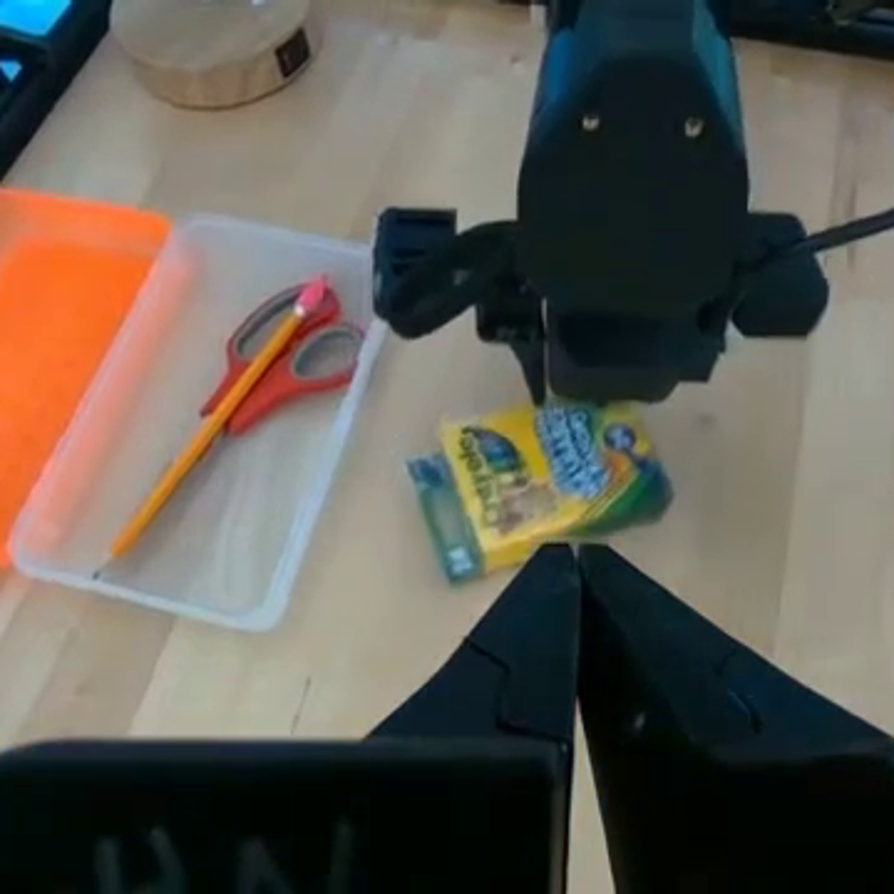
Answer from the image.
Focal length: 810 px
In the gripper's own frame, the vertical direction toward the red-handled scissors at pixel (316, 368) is down.
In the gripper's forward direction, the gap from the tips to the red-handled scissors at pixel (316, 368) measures 338 mm.
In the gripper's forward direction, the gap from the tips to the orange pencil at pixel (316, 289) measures 369 mm.
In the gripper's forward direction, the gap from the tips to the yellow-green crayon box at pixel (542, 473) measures 284 mm.
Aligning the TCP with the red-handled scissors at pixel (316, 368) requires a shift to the left.
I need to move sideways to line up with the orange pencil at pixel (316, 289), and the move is 114 mm left.
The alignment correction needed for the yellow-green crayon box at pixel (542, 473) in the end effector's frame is 12 mm right and 93 mm down.
